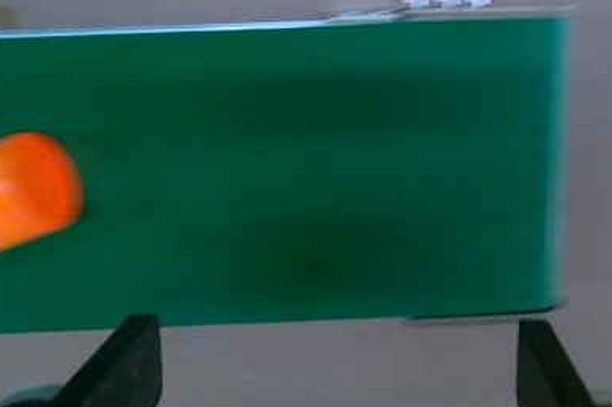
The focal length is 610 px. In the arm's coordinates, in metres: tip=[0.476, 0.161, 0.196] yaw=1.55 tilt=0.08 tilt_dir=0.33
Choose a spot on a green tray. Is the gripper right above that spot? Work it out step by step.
Green tray: at (294, 170)
Going straight down, the gripper lands at: (352, 187)
Offset right in the picture ≈ -0.027 m
Offset up in the picture ≈ 0.008 m
Picture right, in the arm's axes = (cos(yaw), sin(yaw)) = (cos(1.55), sin(1.55)) = (0.021, 1.000)
Picture up, in the arm's axes = (-sin(yaw), cos(yaw)) = (-1.000, 0.021)
Move = offset right · picture right + offset up · picture up = -0.027 · (0.021, 1.000) + 0.008 · (-1.000, 0.021) = (-0.009, -0.027) m
Target = tip + move = (0.476, 0.161) + (-0.009, -0.027) = (0.467, 0.134) m
Length of the move = √((-0.009)² + (-0.027)²) = 0.028 m
Lined up (within 0.02 m)? 0.028 ≥ 0.02, so no
